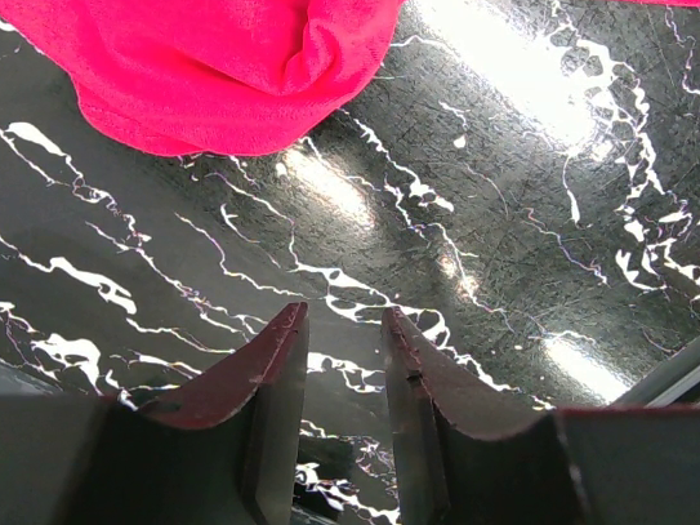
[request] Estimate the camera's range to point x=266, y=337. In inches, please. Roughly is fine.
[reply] It's 4 inches away.
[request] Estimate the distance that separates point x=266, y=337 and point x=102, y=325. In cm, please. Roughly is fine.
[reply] I get 22 centimetres.
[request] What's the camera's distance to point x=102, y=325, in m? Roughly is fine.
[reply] 0.29 metres, roughly.
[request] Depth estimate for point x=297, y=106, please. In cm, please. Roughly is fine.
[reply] Close to 22 centimetres.
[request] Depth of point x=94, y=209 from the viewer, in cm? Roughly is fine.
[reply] The depth is 26 centimetres.
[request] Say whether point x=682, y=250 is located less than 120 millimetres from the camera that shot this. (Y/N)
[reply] N
